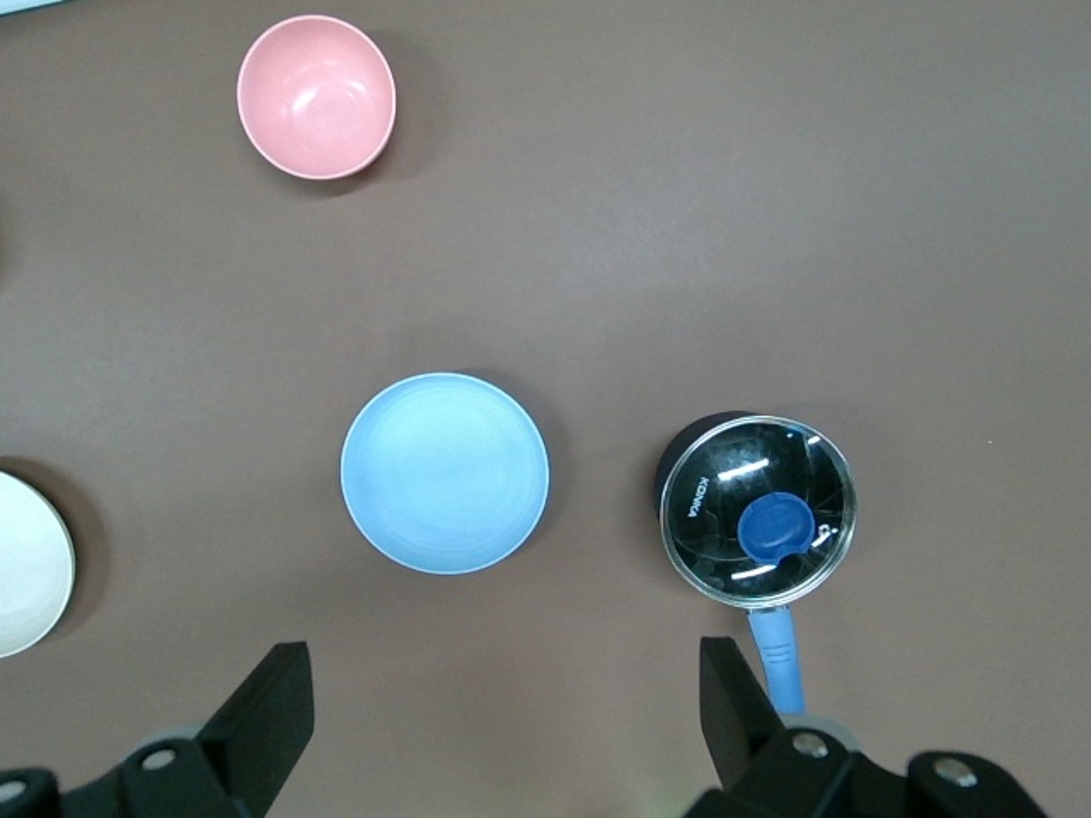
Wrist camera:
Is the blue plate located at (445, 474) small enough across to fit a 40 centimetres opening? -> yes
